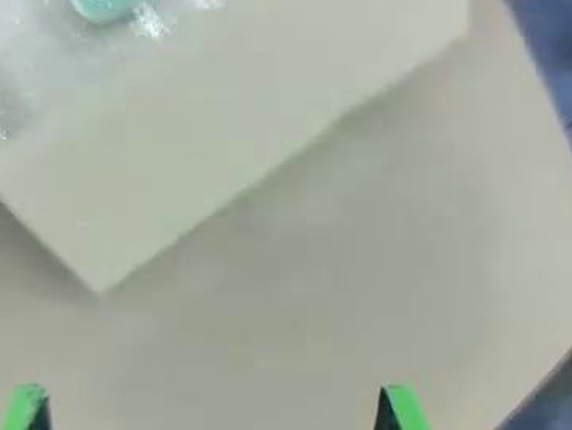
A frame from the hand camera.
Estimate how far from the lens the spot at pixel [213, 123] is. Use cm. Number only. 32.7
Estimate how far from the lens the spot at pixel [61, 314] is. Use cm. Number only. 36.9
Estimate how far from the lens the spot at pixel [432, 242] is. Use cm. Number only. 46.5
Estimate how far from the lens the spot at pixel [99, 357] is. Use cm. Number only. 38.1
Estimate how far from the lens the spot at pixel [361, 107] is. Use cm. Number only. 42.9
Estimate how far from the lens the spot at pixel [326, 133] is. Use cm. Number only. 42.1
